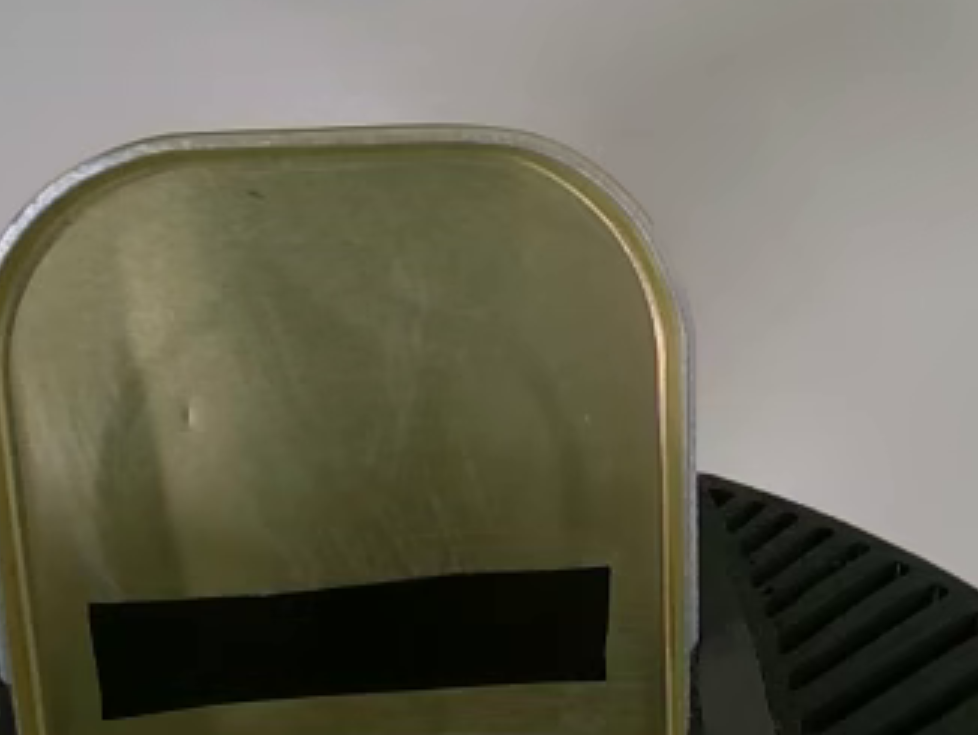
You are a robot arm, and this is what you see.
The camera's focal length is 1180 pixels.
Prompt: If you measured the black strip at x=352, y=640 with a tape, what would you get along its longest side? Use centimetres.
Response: Approximately 4.0 centimetres.

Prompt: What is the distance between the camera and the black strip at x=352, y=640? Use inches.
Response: Approximately 3.6 inches.

